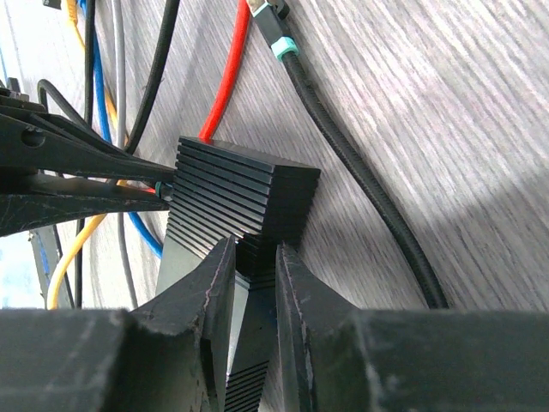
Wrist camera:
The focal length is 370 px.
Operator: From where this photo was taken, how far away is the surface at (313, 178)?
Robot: The distance between the lens and the surface at (313, 178) is 151 mm.
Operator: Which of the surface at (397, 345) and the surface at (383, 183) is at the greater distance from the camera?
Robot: Of the surface at (397, 345) and the surface at (383, 183), the more distant from the viewpoint is the surface at (383, 183).
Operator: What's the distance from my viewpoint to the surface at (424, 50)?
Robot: In this image, the depth of the surface at (424, 50) is roughly 122 mm.
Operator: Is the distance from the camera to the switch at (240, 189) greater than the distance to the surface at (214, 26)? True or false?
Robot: False
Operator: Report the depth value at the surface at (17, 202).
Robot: The image puts the surface at (17, 202) at a depth of 153 mm.
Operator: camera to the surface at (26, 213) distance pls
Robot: The camera sees the surface at (26, 213) at a depth of 157 mm.
